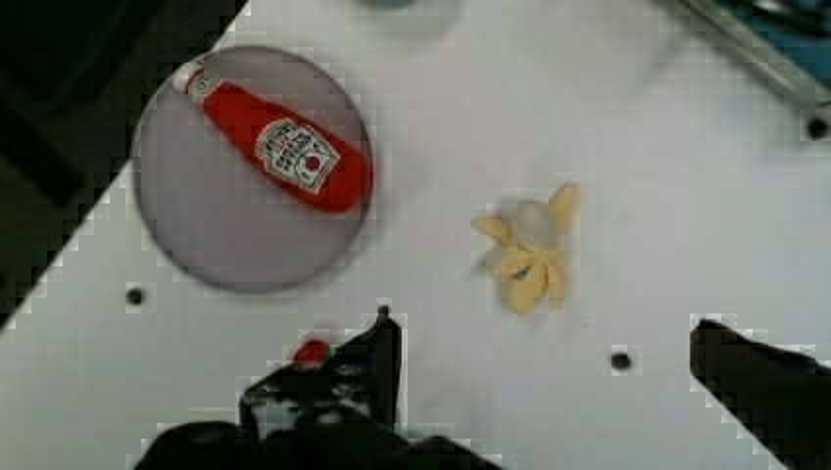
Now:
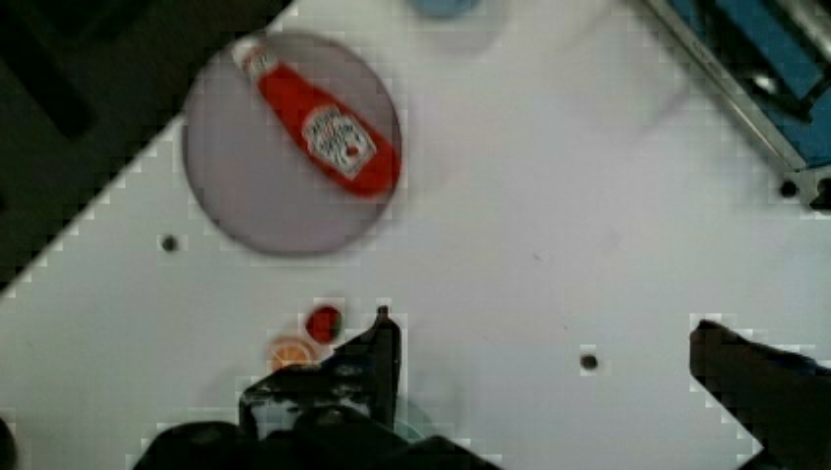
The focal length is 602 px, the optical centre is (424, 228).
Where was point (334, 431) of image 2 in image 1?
on the gripper
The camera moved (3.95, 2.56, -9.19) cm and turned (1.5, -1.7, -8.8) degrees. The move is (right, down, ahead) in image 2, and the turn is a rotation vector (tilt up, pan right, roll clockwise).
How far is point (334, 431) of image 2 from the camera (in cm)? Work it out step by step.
Match in image 1: it moves with the camera, so can't triangulate
Depth by eye ≈ 9.8 cm
